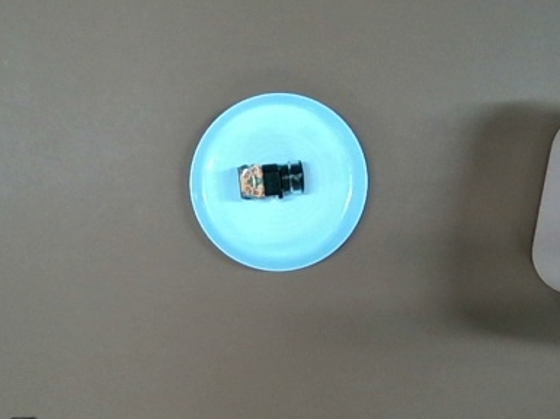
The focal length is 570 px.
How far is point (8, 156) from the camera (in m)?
0.606
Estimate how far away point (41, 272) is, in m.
0.618
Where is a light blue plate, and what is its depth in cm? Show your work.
Pixel: (285, 233)
Opposite edges: (279, 93), (279, 271)
Span in pixels = 271 − 93 = 178 px
Physical span ≈ 18.7 cm
Distance from the camera = focal length × physical span ÷ span in pixels = 570 × 18.7 ÷ 178 = 59.9 cm
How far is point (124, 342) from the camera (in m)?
0.625
